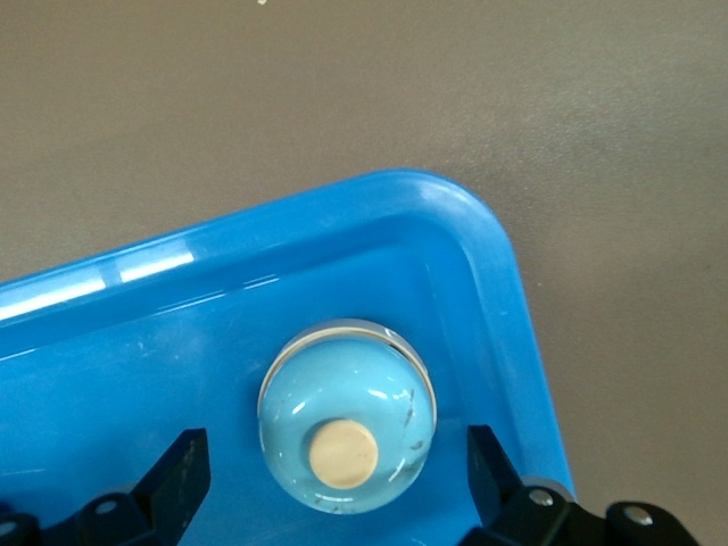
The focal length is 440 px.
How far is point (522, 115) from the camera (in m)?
0.159
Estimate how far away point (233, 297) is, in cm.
16.4
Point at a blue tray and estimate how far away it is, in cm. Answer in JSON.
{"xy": [499, 262], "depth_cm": 13.2}
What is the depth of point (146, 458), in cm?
17.2
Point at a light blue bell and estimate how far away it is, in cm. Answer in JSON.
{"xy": [347, 415], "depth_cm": 13.0}
